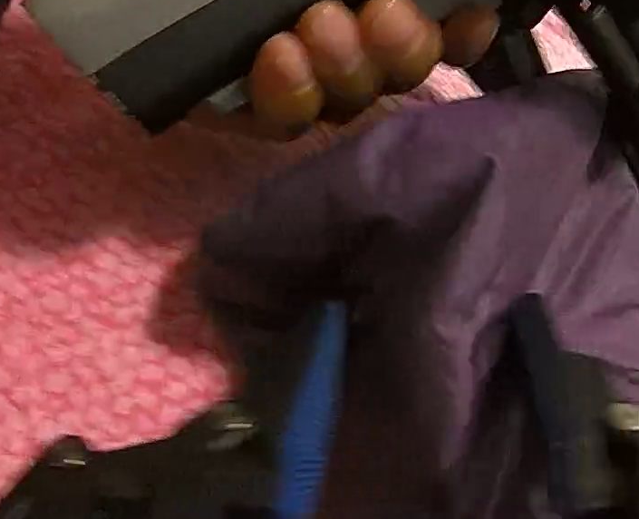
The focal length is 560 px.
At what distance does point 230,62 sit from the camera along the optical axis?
0.118 metres

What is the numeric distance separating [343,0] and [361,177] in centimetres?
4.3

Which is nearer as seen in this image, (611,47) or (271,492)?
(271,492)

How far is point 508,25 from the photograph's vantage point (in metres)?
0.148

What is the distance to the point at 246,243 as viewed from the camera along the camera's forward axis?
131mm

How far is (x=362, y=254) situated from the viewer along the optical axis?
118mm

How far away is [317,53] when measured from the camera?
0.119m

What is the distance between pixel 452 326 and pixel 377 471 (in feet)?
0.116

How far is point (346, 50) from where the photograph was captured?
0.119 metres

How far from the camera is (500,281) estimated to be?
0.109 m

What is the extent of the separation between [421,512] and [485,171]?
7.1cm

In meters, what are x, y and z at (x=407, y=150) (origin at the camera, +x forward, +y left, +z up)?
(0.114, -0.018, 0.023)

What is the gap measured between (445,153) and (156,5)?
2.69 inches

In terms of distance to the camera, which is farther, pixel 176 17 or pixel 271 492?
pixel 176 17

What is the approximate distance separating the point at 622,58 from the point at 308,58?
0.088 meters

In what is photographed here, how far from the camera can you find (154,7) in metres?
0.105

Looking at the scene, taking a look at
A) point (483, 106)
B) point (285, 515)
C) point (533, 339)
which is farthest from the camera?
point (483, 106)

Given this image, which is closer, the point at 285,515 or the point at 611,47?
the point at 285,515

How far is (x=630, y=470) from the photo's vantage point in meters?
0.065

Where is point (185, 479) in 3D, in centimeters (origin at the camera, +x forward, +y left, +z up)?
(6.9, 1.9, -2.9)

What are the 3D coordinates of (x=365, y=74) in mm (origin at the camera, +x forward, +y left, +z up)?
(125, -10, 42)

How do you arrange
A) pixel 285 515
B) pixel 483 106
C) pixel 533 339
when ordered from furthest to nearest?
pixel 483 106 > pixel 533 339 > pixel 285 515
